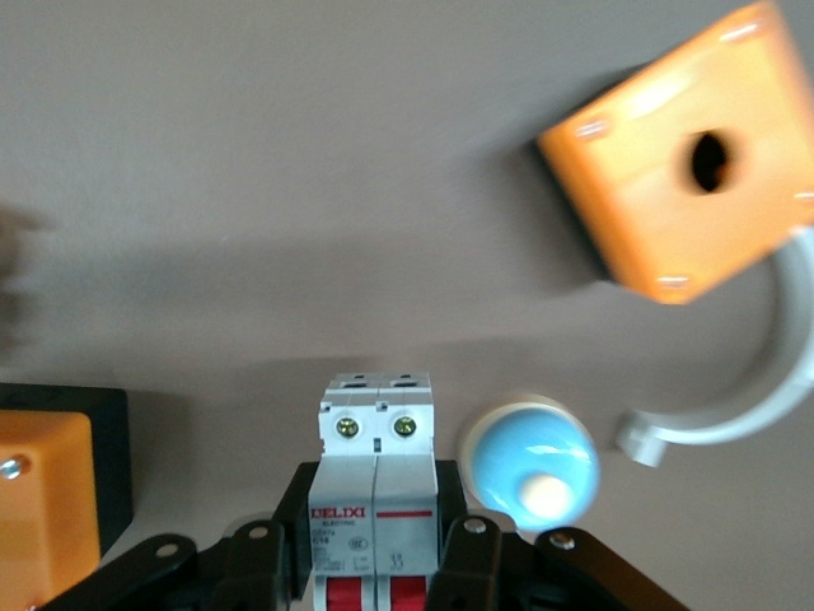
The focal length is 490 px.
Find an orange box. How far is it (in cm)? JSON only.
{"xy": [684, 168], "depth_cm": 16.9}
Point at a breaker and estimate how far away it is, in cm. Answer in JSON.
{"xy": [374, 489], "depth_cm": 13.6}
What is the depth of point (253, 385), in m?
0.245
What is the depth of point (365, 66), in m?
0.218
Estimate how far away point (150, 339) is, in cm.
23.9
